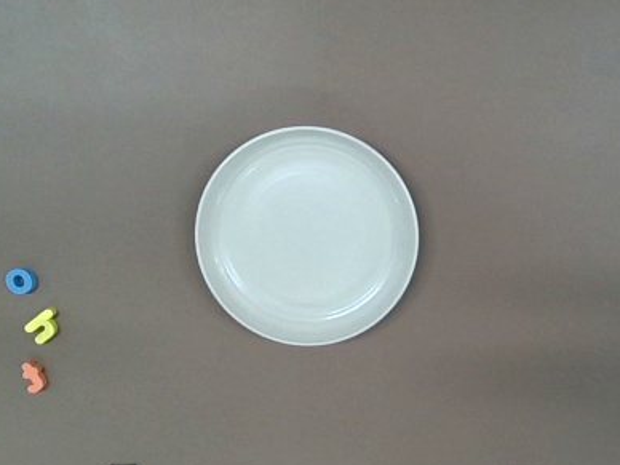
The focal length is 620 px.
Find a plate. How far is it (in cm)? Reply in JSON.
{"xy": [306, 227], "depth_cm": 56.9}
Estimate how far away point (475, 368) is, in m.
0.598
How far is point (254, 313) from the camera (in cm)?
57.7
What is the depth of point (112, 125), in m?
0.557
